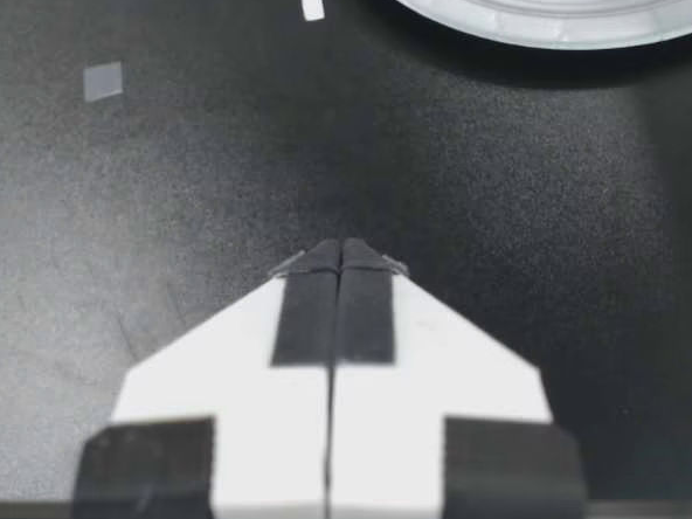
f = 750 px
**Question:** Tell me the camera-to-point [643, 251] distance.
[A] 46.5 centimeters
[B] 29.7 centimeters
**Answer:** B

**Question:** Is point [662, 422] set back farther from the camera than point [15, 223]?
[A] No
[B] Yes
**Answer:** A

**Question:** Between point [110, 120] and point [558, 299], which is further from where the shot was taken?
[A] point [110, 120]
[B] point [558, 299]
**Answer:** A

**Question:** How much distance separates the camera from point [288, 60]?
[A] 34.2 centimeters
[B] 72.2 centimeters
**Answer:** A

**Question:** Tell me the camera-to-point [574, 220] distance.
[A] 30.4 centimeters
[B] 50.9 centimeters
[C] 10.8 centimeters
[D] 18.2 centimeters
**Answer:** A

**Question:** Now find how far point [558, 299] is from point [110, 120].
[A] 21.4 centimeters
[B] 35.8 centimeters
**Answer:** A

